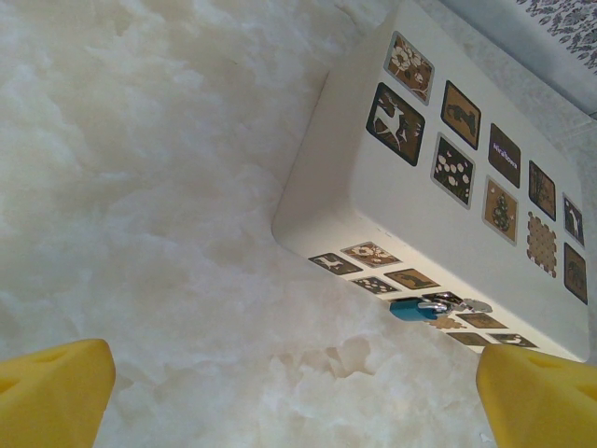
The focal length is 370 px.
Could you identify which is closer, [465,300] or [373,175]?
[373,175]

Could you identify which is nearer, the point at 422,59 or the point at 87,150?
the point at 87,150

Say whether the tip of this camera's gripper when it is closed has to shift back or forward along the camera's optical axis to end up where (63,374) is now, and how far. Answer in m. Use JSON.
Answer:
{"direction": "back", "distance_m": 0.018}

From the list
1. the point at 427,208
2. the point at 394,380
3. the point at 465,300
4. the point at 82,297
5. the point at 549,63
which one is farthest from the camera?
the point at 549,63

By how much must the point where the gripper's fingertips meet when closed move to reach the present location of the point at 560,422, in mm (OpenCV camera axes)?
(49, 2, -27)

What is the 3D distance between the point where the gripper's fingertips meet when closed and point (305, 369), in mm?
154

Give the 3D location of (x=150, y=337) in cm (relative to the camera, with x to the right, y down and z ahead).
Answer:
(-7.5, 5.8, 19.3)

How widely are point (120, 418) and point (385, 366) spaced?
7.11 inches

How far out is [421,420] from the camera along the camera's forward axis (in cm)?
27.8

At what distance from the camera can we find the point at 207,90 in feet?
0.811

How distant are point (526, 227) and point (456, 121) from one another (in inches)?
3.65

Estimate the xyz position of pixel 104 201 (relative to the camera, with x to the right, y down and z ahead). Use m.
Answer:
(-0.101, -0.014, 0.197)

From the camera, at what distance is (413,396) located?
280 mm

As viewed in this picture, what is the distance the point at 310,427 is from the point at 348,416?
31mm

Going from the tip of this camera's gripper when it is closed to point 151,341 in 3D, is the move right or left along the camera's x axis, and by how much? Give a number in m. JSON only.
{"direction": "left", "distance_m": 0.075}

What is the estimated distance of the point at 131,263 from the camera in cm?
19.7

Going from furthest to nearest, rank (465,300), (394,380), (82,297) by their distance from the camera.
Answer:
(394,380)
(465,300)
(82,297)

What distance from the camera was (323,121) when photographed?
0.258m

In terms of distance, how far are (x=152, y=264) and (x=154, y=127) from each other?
8.3 centimetres

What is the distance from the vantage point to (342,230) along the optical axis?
199 mm

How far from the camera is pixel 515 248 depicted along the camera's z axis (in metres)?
0.246

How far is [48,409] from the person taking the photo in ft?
0.234

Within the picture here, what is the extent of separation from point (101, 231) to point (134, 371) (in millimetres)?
74

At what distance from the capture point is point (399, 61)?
225 millimetres

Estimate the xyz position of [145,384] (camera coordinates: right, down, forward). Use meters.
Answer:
(-0.075, 0.080, 0.186)

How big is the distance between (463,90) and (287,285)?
18.4 cm

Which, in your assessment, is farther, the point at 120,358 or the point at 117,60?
the point at 117,60
